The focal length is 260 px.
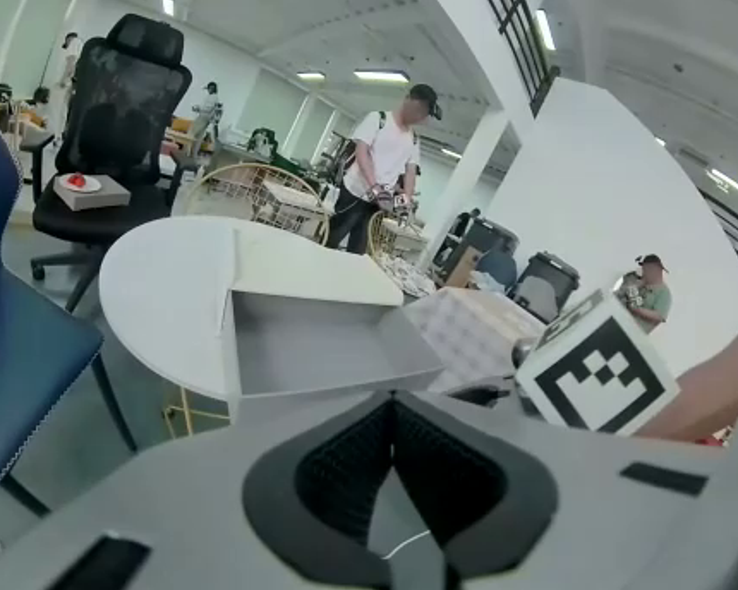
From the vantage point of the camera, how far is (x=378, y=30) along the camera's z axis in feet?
7.041

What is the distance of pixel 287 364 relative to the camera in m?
0.298

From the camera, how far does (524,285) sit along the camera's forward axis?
1.949m

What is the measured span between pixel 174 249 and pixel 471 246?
2.913m

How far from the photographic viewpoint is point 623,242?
2.267 metres

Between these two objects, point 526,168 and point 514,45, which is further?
point 526,168

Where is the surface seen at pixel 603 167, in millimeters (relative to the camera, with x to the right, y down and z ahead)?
(3003, -1597, 2321)

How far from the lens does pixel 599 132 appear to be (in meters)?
2.271

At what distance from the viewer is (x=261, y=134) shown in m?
3.431

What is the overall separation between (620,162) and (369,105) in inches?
182.04

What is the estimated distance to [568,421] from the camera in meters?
0.105

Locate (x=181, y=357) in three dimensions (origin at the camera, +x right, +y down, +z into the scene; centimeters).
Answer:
(-18.8, 6.6, 23.3)

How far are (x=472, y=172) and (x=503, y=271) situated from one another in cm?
127.2

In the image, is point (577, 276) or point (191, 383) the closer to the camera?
point (191, 383)

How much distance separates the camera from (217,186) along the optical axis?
10.882 feet

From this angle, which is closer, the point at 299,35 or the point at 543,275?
the point at 543,275

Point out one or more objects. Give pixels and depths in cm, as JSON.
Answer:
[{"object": "drawer", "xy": [335, 345], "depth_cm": 35.1}]

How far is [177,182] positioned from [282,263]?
97.5 cm
